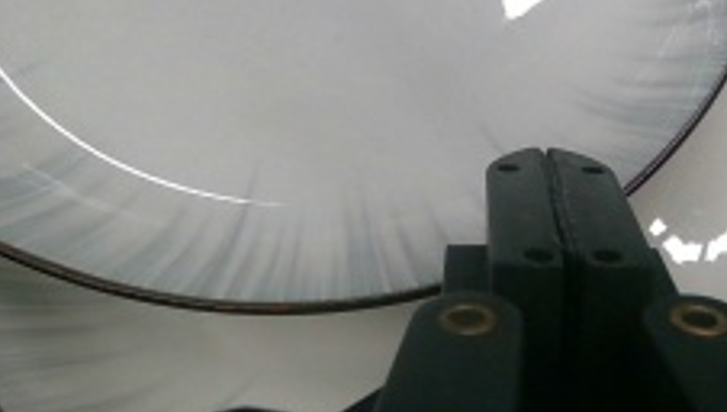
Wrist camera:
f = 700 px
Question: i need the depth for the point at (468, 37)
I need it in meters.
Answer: 0.159 m

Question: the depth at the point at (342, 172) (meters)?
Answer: 0.144 m

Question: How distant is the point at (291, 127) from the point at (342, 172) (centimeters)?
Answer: 1.7 cm

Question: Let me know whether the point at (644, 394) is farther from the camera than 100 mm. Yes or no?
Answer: no

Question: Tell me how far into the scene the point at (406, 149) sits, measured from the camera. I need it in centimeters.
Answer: 14.5 cm

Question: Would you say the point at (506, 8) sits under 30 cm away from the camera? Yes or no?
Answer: yes

